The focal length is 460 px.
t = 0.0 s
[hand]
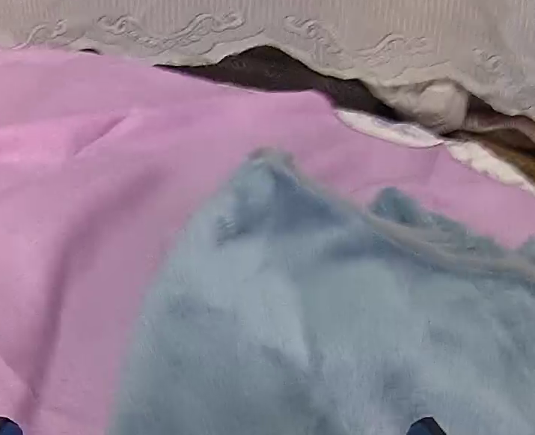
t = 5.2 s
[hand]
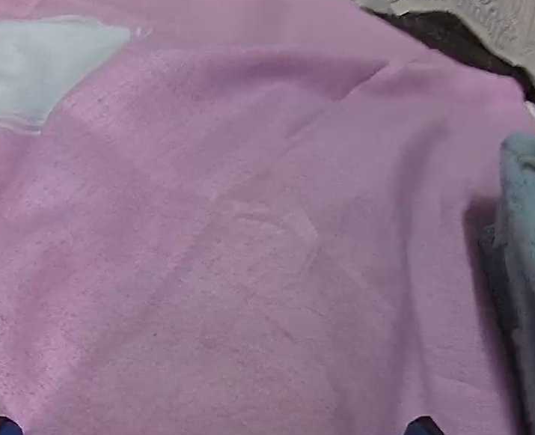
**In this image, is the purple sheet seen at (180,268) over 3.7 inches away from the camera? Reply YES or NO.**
YES

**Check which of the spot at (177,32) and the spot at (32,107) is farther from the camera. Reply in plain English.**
Comparing the spot at (177,32) with the spot at (32,107), the object at greater depth is the spot at (177,32).

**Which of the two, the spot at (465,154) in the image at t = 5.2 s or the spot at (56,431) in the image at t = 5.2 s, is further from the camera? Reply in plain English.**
Out of the spot at (465,154) in the image at t = 5.2 s and the spot at (56,431) in the image at t = 5.2 s, the one further from the camera is the spot at (465,154) in the image at t = 5.2 s.

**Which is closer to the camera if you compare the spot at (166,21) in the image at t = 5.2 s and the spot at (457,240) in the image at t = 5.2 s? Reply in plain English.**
Looking at the spot at (166,21) in the image at t = 5.2 s and the spot at (457,240) in the image at t = 5.2 s, the camera sits closer to the spot at (457,240) in the image at t = 5.2 s.

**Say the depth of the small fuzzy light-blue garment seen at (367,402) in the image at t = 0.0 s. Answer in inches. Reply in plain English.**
The range from the camera to the small fuzzy light-blue garment seen at (367,402) in the image at t = 0.0 s is 5.7 inches.

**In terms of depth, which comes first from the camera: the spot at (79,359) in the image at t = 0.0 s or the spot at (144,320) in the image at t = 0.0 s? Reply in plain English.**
Of the two, the spot at (79,359) in the image at t = 0.0 s and the spot at (144,320) in the image at t = 0.0 s, the one nearest the camera is the spot at (144,320) in the image at t = 0.0 s.

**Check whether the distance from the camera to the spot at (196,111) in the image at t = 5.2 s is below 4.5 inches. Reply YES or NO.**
NO

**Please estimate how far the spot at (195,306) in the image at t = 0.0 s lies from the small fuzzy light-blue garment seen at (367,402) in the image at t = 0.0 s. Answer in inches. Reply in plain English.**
The real-world distance between the spot at (195,306) in the image at t = 0.0 s and the small fuzzy light-blue garment seen at (367,402) in the image at t = 0.0 s is approximately 2.7 inches.

